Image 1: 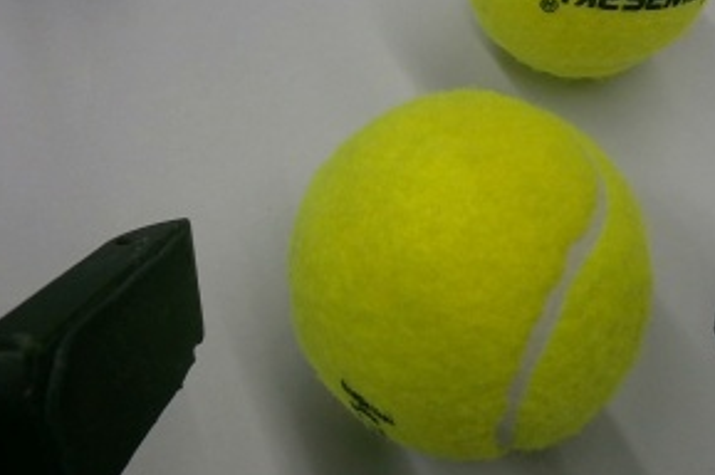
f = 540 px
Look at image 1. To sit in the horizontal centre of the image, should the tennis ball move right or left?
Left.
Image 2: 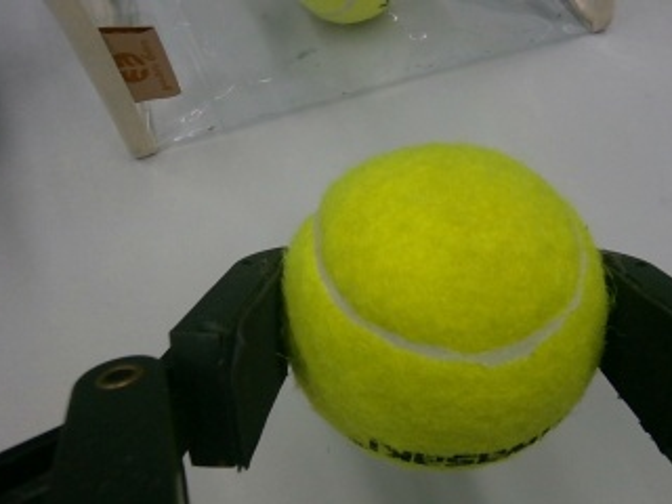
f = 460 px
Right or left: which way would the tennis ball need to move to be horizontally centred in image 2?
Left.
